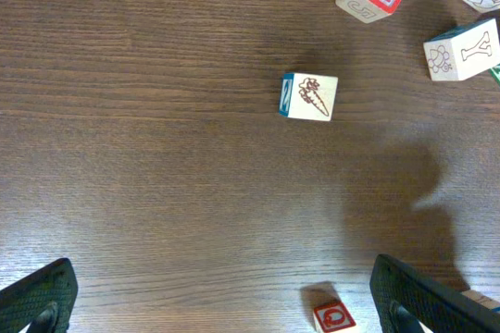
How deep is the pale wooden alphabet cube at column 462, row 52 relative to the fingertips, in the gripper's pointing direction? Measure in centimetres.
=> 14.5cm forward.
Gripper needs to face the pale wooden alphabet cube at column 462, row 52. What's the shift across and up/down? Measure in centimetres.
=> Go 16.1cm right and 5.4cm up.
